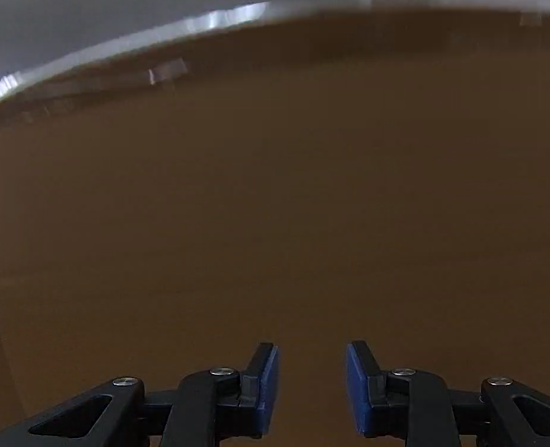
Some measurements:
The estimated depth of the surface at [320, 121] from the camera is three hundred thirty-one millimetres.
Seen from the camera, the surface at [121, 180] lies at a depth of three hundred forty-eight millimetres.
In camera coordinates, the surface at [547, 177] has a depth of three hundred ten millimetres.
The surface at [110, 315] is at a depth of three hundred forty-eight millimetres.
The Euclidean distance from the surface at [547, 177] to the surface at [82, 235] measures three hundred eighty-seven millimetres.
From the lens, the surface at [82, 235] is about three hundred fifty-two millimetres away.
